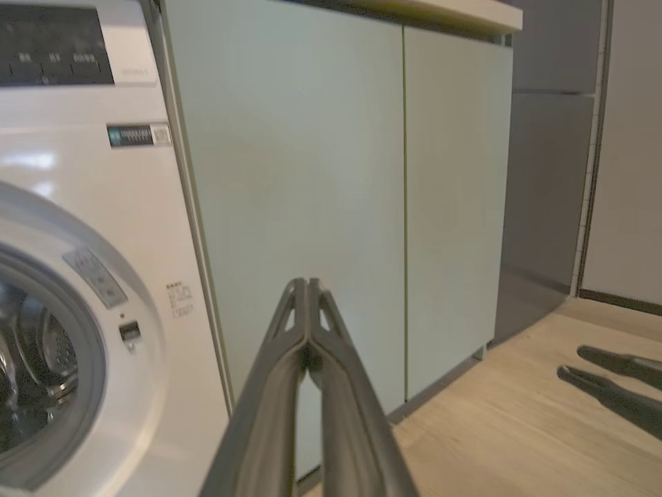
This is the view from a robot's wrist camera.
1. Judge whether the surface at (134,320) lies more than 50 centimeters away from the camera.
nope
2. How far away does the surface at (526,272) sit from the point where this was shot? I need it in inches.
44.1 inches
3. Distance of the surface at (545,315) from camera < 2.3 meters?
yep
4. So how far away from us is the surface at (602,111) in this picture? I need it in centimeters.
119.1 centimeters
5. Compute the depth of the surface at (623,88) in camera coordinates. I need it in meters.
1.135 meters
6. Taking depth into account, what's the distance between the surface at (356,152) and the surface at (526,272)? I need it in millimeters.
850 millimeters
